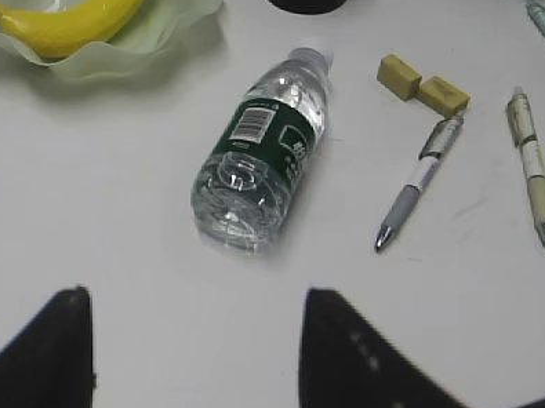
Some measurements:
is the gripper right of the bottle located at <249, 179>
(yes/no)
no
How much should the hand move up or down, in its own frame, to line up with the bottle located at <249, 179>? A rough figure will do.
The TCP, moving up or down in the tool frame to center on the bottle located at <249, 179>, needs to go 8 cm down.
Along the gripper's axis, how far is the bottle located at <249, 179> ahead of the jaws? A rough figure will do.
Depth-wise, along the approach, the bottle located at <249, 179> lies in front of the fingers by 26 cm.
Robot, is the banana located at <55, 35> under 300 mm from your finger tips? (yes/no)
no
